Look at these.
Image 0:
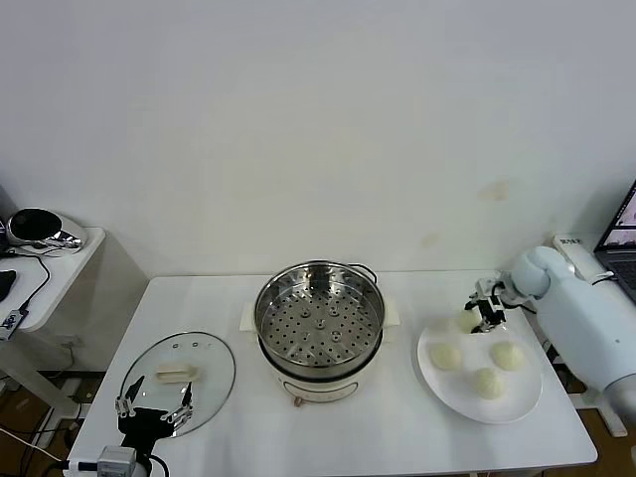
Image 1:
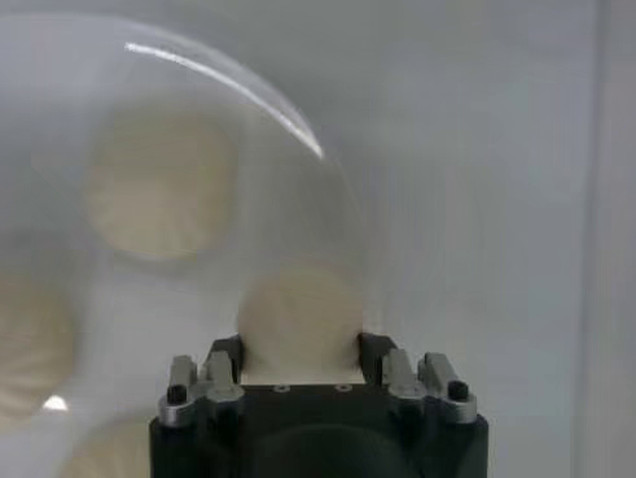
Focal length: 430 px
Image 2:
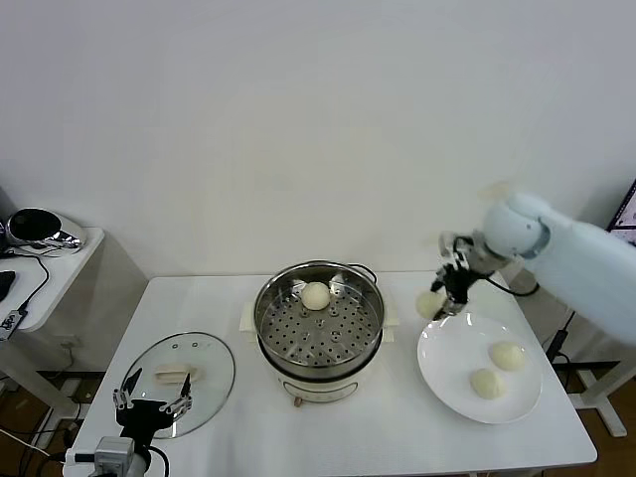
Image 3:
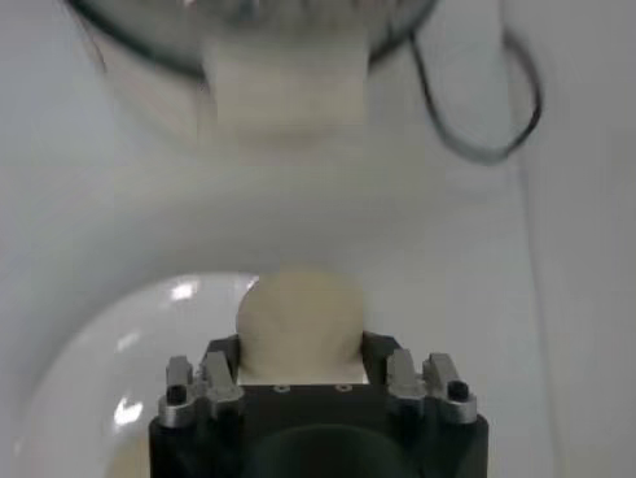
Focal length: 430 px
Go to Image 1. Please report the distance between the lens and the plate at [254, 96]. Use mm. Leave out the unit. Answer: 249
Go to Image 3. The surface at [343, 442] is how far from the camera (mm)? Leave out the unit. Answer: 129
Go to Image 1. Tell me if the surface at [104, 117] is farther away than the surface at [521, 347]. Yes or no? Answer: no
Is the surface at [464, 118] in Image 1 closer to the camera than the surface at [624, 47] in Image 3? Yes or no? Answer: yes
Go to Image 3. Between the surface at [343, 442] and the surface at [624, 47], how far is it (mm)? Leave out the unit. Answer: 412
